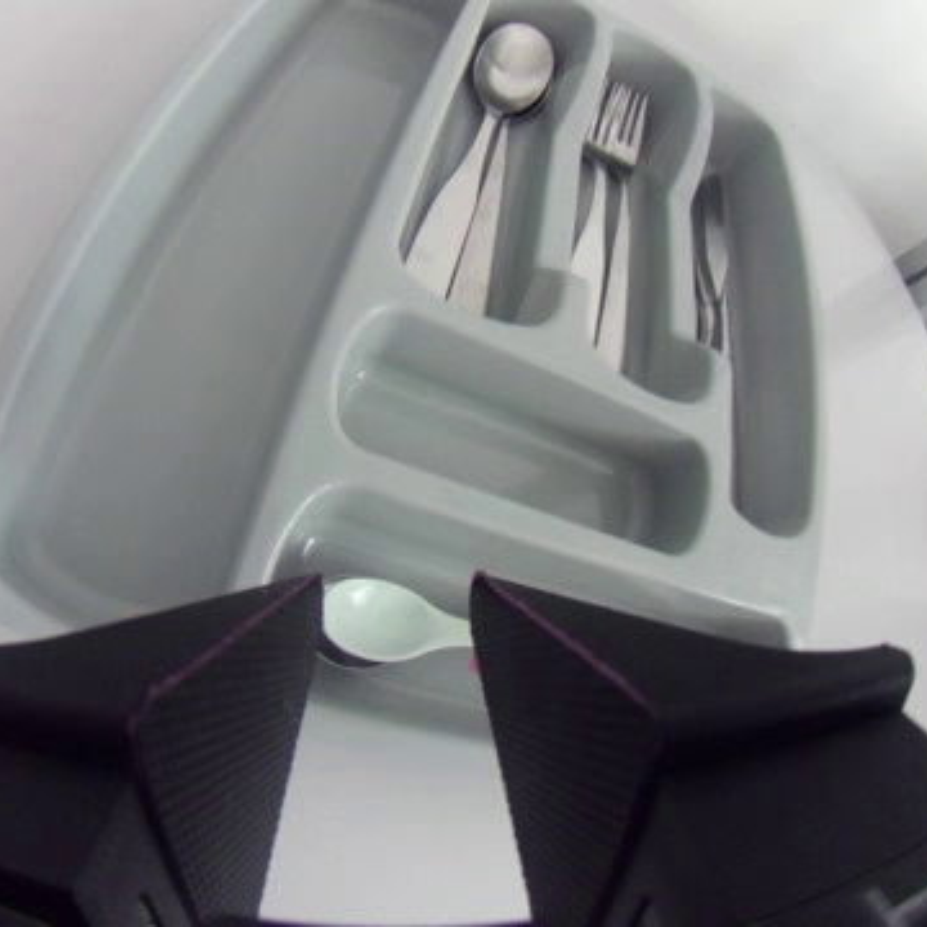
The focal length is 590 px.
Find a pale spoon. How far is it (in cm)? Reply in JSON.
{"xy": [354, 614], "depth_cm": 16.4}
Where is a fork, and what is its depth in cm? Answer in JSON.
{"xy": [616, 155], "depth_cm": 27.1}
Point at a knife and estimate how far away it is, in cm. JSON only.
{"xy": [711, 233], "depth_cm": 28.4}
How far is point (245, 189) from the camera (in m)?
0.21
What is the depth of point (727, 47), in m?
0.46
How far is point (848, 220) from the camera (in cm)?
38.6
